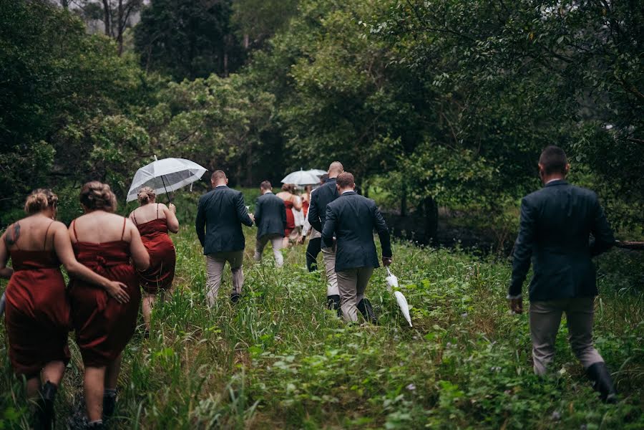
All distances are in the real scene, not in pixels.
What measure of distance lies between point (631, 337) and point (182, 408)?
4.21m

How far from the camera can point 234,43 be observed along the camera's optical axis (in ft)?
121

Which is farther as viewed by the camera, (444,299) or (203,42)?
(203,42)

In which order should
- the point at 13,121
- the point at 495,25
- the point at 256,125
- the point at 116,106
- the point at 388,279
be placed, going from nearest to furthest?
the point at 388,279 < the point at 495,25 < the point at 13,121 < the point at 116,106 < the point at 256,125

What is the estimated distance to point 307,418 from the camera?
165 inches

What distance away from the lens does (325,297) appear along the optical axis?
7.46 meters

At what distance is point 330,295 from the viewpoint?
23.5 feet

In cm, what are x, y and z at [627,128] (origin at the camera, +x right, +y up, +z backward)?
(540, 152, -954)

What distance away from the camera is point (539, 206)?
4320 millimetres

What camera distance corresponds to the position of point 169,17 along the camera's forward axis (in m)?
30.4

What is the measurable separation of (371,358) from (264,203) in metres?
5.90

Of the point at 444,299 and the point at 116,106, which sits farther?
the point at 116,106

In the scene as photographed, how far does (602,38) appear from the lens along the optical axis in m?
9.85

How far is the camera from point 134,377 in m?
4.94

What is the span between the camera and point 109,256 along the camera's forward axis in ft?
14.7

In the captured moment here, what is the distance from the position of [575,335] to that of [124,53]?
93.5 ft

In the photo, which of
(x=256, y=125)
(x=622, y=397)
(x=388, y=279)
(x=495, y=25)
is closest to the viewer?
(x=622, y=397)

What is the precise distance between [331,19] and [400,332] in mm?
16567

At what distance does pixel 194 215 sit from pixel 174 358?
51.8 ft

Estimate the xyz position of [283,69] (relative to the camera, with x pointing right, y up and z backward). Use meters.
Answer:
(-2.13, 8.07, -30.08)

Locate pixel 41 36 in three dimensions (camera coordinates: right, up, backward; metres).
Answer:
(-7.77, 4.94, -14.95)

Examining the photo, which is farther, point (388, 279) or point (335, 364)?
point (388, 279)

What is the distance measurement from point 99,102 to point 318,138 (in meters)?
7.84
